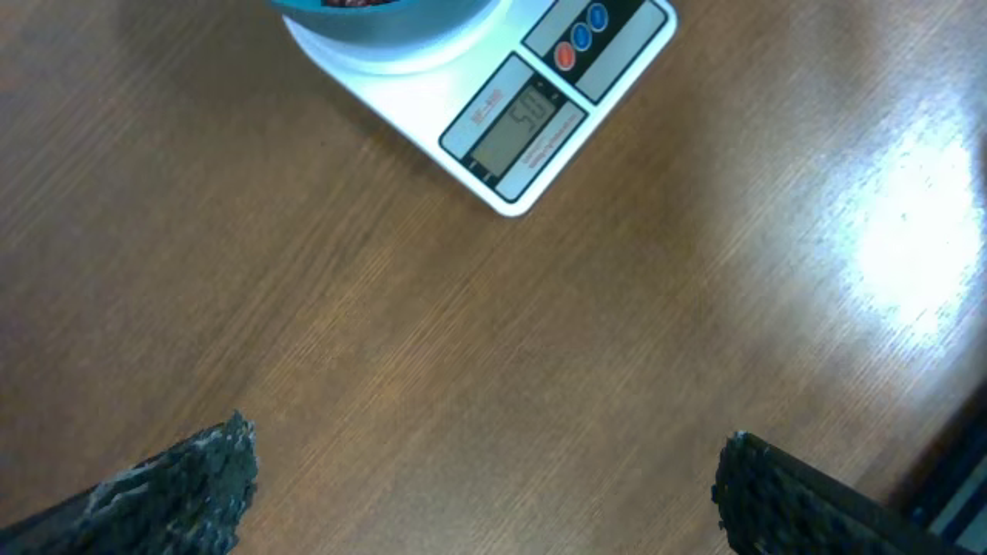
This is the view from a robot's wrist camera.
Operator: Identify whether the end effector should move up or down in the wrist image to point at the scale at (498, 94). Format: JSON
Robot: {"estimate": "up"}
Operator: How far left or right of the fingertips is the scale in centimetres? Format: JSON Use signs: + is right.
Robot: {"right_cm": 0.3}
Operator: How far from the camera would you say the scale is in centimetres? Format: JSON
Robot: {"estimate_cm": 28.0}
